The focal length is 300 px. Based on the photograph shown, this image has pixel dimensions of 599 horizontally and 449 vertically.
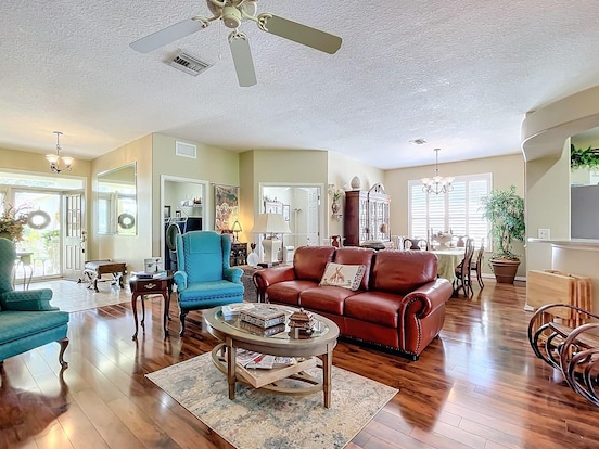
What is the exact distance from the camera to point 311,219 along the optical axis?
27.1 ft

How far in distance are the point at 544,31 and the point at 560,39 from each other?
245 mm

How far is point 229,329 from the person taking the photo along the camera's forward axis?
218 centimetres

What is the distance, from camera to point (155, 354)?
113 inches

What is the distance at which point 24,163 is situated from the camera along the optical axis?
6.44 m

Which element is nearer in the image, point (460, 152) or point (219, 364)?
point (219, 364)

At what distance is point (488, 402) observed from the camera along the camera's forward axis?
2056 mm

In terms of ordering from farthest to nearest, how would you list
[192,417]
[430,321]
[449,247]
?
1. [449,247]
2. [430,321]
3. [192,417]

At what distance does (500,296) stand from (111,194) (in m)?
8.11

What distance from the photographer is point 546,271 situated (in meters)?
3.37

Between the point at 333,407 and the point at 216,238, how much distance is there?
283 centimetres

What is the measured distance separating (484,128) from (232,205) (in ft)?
16.3

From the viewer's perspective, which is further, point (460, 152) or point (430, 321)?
point (460, 152)

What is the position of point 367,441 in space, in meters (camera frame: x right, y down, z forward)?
(0.39, 1.24, 1.69)

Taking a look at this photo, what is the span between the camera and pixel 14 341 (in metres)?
2.25

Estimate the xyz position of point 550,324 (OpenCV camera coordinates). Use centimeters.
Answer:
(198, 79, 235)

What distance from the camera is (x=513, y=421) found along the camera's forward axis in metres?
1.85

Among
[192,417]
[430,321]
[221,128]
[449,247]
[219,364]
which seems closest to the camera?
[192,417]

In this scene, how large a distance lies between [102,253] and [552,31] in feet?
27.3

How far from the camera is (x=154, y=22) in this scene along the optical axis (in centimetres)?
251

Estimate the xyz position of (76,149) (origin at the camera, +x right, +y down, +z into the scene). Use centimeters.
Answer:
(-465, -156, 642)

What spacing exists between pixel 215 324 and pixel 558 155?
5201 millimetres

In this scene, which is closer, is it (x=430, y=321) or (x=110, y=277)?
(x=430, y=321)
